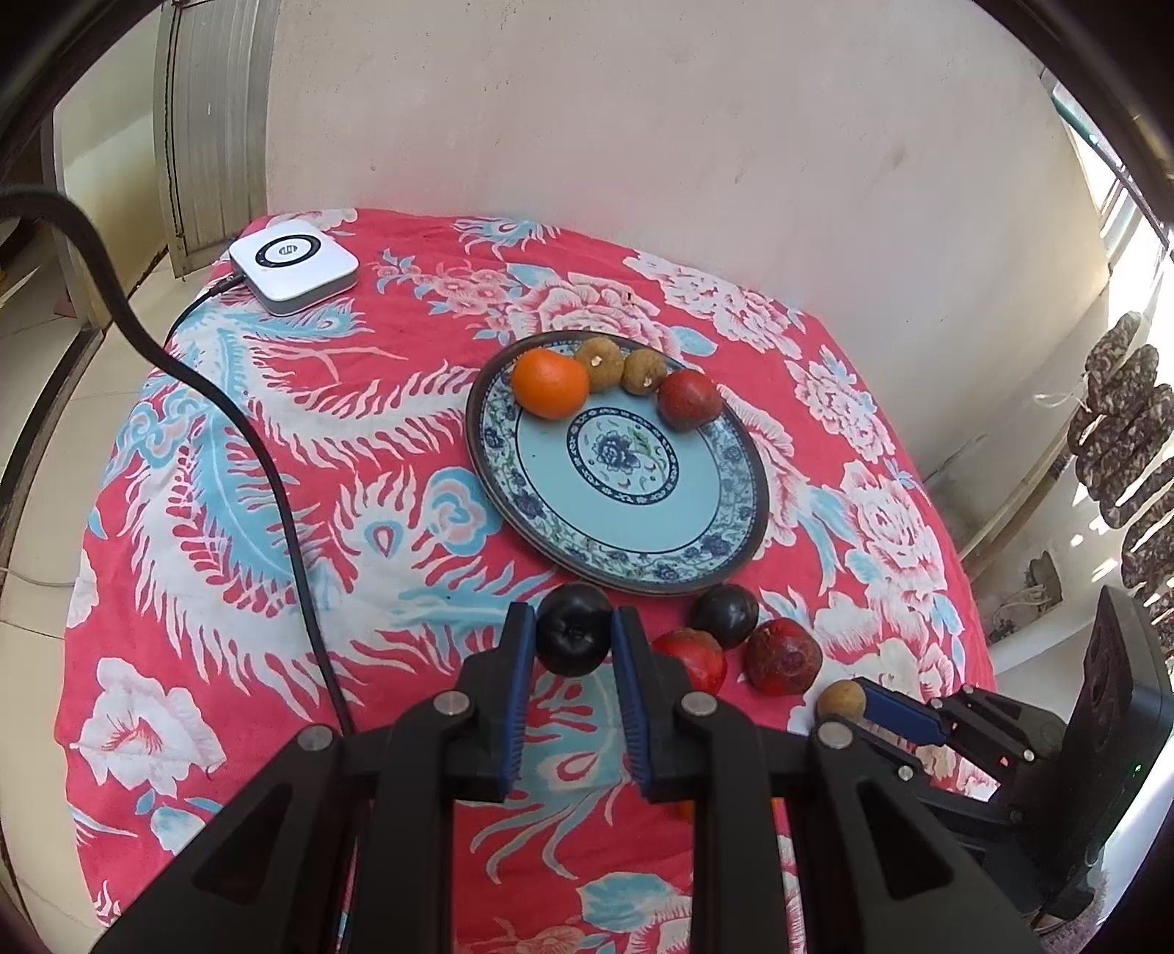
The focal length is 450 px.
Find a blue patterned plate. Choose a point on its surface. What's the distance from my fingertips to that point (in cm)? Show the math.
Where the fingertips would meet: at (567, 620), depth ≈ 13.1 cm
Blue patterned plate: at (633, 505), depth ≈ 19.5 cm
Ahead = object depth - fingertip depth = 19.5 - 13.1 = 6.4 cm
Right of the fingertips ≈ 2.8 cm
Down from the fingertips ≈ -3.4 cm
Total distance = sqrt(ahead^2 + right^2 + down^2) = sqrt(6.4^2 + 2.8^2 + (-3.4)^2) = 7.8 cm
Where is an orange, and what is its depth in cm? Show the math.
Pixel: (548, 382)
Edge pixels: (511, 372), (586, 397)
Span in the image = sqrt((586 - 511)^2 + (397 - 372)^2) = 79 px
Actual span ≈ 3.4 cm
Distance = focal length * actual span / span in the image = 450 * 3.4 / 79 = 19.4 cm
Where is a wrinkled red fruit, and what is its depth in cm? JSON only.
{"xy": [780, 657], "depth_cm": 15.1}
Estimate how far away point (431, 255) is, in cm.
25.6
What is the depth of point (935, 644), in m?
0.217
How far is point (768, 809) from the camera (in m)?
0.051
